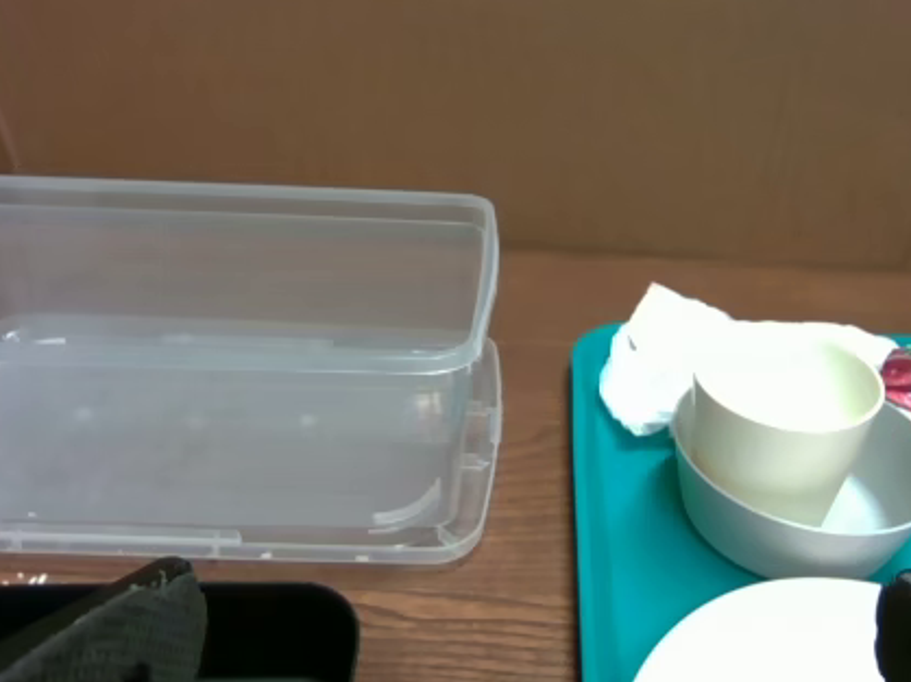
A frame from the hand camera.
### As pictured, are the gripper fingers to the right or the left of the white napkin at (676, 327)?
left

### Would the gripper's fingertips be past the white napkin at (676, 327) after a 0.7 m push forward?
Yes.

